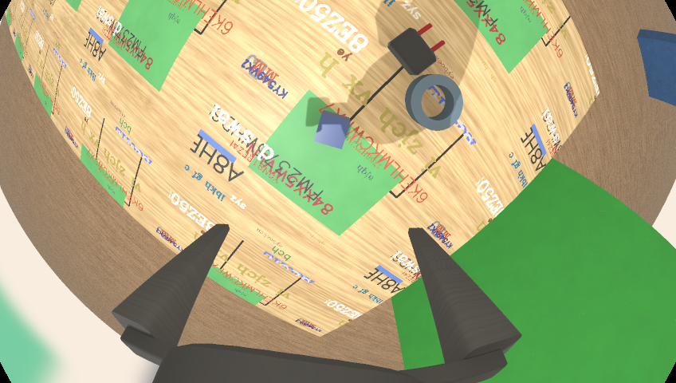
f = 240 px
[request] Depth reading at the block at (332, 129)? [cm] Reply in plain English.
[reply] The distance between the lens and the block at (332, 129) is 19.0 centimetres.
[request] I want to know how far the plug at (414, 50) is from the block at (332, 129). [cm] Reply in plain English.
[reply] distance from the plug at (414, 50) to the block at (332, 129) is roughly 9.6 centimetres
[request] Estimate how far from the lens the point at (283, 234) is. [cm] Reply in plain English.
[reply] The distance from the camera to the point at (283, 234) is 26.8 centimetres.
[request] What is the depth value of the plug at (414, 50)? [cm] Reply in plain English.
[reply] The camera is separated from the plug at (414, 50) by 16.2 centimetres.
